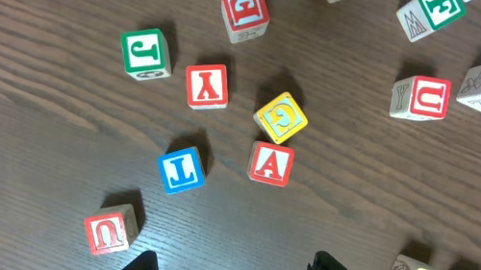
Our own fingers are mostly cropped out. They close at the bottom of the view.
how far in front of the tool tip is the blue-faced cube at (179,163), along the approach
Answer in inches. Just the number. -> 5.6
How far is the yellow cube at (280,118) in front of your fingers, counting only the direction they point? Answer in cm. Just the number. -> 15.7
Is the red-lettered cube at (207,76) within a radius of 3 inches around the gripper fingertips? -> No
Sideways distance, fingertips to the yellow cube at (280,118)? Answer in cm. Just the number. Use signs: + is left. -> -3.7
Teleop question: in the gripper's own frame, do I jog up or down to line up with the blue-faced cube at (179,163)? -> down
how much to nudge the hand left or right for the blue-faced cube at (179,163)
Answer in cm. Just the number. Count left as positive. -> 4.0
